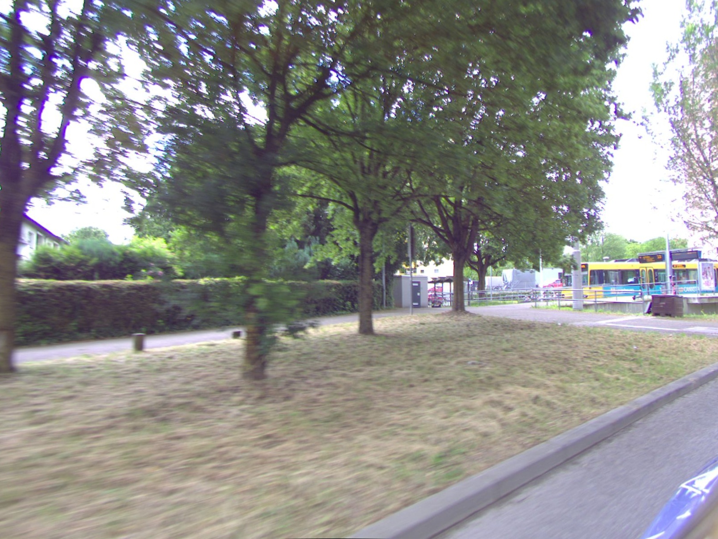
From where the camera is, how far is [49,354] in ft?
28.6

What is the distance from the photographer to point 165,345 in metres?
9.39

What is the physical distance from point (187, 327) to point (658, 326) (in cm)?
1393

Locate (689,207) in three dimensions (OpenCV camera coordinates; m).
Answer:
(13.04, -2.37, 18.29)

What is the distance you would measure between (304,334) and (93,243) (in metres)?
8.11

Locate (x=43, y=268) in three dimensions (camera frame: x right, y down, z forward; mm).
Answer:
(-8976, -21, 12239)

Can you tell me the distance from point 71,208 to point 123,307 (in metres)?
4.04

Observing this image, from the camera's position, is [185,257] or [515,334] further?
[515,334]

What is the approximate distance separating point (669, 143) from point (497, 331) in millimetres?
14642

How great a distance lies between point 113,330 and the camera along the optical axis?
1178 centimetres

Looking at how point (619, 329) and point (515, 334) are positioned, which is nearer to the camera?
point (515, 334)

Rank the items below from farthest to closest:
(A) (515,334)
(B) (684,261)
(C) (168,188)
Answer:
1. (B) (684,261)
2. (A) (515,334)
3. (C) (168,188)

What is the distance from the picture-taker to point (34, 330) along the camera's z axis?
10494 millimetres

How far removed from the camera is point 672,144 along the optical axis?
17961 millimetres

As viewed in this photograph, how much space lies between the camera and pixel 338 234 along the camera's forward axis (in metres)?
12.4

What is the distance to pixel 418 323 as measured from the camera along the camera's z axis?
483 inches

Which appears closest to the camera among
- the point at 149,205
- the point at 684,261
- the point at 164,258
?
the point at 149,205

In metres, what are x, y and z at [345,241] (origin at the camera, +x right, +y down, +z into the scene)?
(-0.41, -0.76, 12.74)

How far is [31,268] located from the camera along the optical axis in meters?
12.0

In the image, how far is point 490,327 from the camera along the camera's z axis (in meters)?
11.0

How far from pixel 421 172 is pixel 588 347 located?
4.55 meters

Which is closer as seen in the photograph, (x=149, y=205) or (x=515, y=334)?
(x=149, y=205)

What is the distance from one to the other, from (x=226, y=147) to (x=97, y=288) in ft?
30.0
